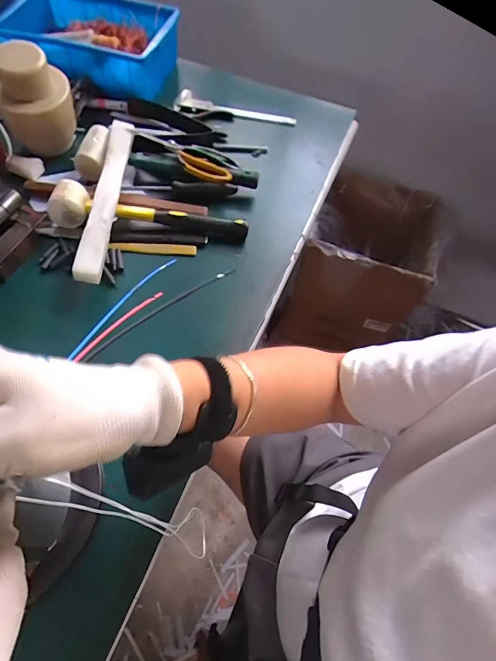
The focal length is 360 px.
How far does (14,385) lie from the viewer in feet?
0.480

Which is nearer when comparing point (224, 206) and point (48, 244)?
point (48, 244)

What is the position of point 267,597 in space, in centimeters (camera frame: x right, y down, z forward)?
(2.5, 33.8, 42.4)

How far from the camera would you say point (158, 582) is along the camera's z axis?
92.1 cm

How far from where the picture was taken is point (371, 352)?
317 millimetres

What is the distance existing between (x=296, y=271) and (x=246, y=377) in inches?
34.62

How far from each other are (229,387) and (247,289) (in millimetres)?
300

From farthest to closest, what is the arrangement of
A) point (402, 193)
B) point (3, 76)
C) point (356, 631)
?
point (402, 193)
point (3, 76)
point (356, 631)

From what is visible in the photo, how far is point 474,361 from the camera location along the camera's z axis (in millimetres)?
254

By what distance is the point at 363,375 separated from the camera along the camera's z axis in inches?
11.94

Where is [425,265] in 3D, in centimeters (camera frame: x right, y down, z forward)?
(52.8, -18.7, 114.6)

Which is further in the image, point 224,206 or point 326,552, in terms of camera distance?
point 224,206

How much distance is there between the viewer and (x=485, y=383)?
0.240 metres

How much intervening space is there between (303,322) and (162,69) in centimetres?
76.6

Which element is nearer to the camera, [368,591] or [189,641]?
[368,591]

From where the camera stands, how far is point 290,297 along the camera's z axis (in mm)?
1162

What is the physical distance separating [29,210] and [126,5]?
55.4 cm

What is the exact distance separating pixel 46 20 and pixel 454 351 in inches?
39.64

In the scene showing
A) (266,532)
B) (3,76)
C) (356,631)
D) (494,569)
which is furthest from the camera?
(3,76)

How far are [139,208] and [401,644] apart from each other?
56.2cm

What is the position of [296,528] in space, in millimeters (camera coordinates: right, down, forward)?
(62, 258, 448)

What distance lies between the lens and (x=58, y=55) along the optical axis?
0.712 metres

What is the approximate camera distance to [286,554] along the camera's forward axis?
427mm
